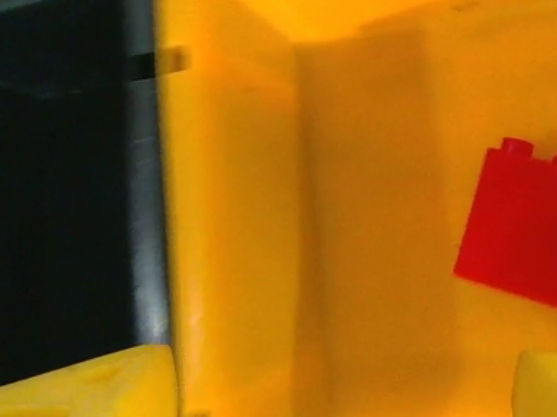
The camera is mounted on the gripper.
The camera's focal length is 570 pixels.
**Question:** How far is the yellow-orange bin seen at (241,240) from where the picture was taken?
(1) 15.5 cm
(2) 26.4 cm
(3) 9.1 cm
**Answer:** 1

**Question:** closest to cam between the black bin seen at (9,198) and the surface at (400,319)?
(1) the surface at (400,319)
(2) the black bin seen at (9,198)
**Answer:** 1

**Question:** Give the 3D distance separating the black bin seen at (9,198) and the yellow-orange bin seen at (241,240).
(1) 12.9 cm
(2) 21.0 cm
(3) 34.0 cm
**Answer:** 1

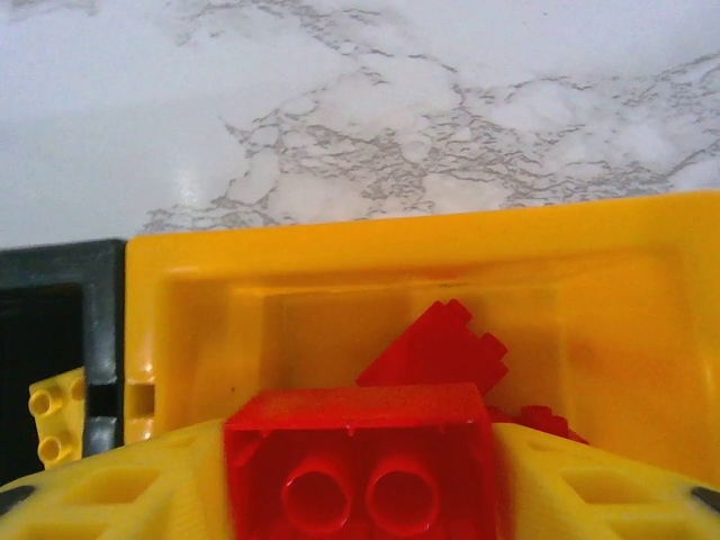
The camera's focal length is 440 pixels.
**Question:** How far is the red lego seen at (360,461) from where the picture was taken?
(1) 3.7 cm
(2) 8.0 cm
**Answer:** 2

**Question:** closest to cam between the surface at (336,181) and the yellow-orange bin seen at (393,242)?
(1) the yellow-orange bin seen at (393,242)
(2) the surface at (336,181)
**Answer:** 1

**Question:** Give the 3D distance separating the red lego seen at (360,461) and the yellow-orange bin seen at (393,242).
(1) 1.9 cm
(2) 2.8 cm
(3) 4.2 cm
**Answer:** 3

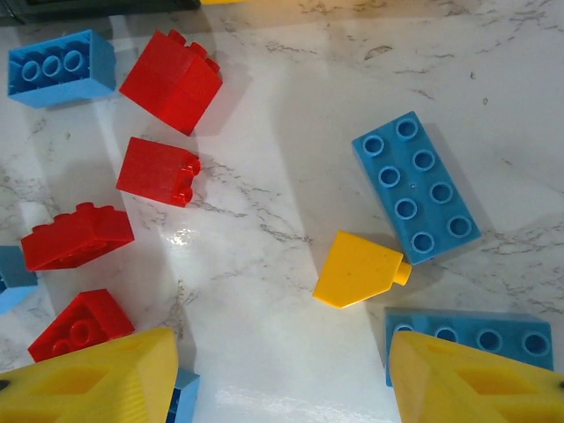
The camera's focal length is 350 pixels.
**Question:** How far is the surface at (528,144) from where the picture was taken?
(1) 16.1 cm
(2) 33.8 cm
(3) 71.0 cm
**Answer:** 1

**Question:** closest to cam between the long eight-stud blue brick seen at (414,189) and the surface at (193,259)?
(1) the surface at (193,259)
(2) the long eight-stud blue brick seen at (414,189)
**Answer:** 2

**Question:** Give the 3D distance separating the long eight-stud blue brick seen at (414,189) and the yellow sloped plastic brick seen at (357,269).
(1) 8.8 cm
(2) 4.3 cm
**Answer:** 2

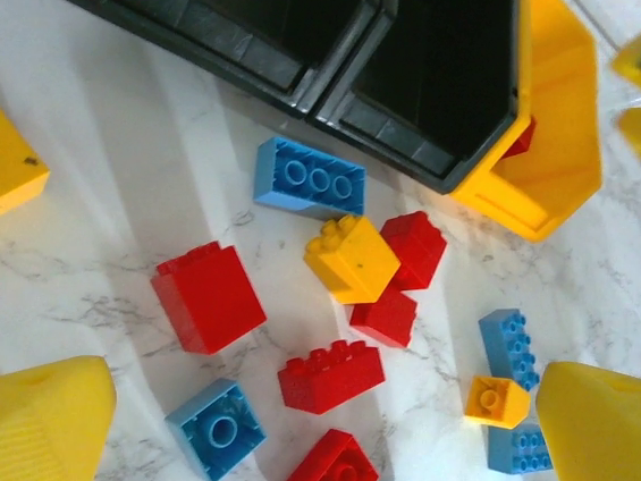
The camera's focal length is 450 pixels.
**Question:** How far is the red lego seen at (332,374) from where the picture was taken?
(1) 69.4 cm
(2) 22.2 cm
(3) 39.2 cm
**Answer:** 2

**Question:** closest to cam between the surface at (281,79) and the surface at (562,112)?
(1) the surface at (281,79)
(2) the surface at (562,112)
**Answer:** 1

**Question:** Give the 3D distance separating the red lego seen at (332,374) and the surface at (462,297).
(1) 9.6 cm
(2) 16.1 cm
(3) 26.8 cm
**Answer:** 2

